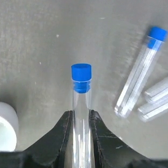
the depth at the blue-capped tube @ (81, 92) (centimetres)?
13.4
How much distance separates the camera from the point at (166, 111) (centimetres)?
20.4
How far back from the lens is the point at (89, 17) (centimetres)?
17.2
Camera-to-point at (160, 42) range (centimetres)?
17.3
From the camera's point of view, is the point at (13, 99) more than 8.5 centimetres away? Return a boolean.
True
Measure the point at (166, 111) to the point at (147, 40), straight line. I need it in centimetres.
7.4
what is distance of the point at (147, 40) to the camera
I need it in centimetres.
17.9
